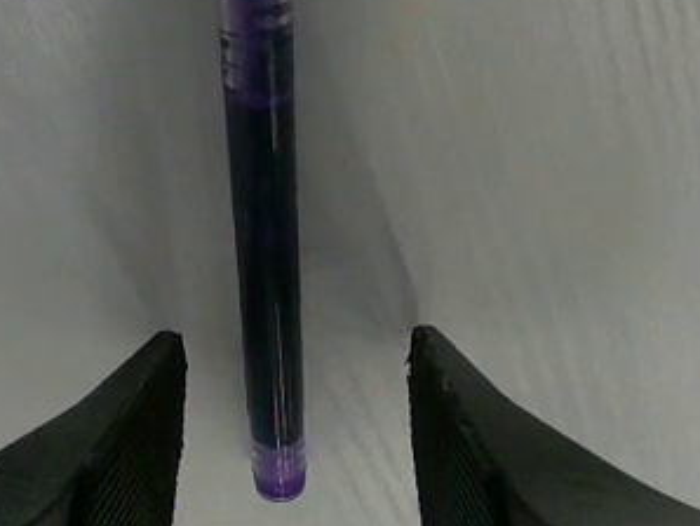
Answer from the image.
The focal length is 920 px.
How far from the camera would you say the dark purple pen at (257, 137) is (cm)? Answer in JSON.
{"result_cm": 12.8}
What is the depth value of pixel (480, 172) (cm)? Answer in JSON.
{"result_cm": 14.0}
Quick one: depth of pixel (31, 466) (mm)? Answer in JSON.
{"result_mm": 92}
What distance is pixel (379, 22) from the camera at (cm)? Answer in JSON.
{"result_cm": 12.6}
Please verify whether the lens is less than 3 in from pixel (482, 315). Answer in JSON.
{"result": false}
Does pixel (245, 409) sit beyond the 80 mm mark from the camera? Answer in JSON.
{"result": true}
